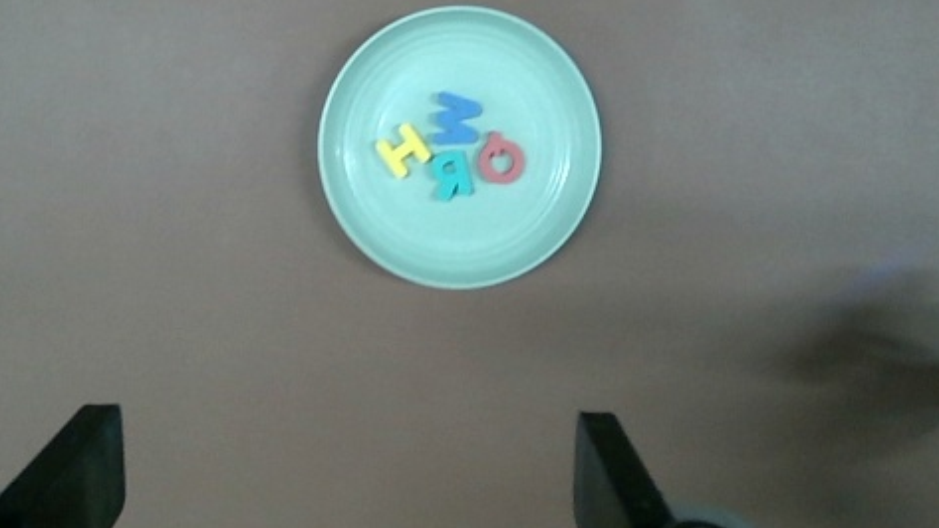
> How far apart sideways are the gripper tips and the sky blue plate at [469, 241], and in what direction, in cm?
Looks like 6.1 centimeters right.
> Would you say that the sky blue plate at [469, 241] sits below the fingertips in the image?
No.
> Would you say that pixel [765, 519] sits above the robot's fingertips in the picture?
No.
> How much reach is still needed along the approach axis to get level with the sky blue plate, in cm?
About 40.1 centimeters along the axis.
